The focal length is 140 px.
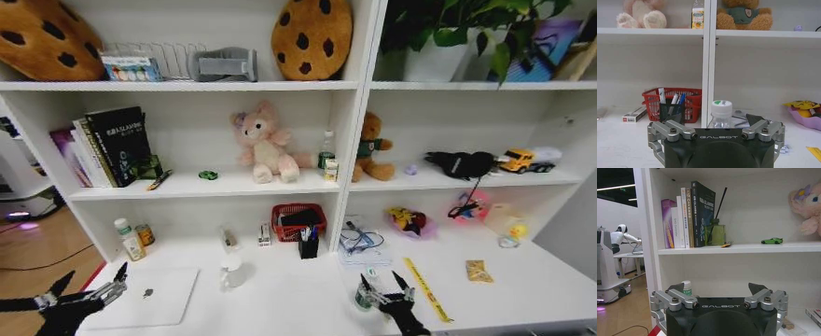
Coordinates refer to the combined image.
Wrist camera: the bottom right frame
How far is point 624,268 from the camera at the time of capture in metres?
3.917

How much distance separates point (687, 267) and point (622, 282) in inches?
95.00

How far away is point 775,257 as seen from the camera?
687mm

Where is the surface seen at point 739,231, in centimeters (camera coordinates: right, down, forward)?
(15.2, -11.0, 70.5)

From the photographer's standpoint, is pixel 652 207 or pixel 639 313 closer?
pixel 652 207

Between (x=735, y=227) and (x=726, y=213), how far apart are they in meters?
0.085

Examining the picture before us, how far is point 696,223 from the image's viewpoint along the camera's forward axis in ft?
1.815

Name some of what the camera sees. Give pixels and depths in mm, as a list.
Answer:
- tiny green toy car (772, 241): 546 mm

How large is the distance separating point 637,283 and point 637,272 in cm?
64.4

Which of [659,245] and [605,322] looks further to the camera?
[605,322]

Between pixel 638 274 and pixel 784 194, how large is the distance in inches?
162.21

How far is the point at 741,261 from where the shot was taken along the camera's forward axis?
727mm

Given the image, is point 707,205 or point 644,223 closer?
point 707,205

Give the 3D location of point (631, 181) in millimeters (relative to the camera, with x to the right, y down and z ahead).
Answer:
(-3265, -2997, 5742)

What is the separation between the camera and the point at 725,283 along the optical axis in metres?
0.764

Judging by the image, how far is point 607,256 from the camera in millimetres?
2368

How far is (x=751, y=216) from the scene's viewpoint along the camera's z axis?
0.682 m

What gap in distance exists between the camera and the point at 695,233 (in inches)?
22.11
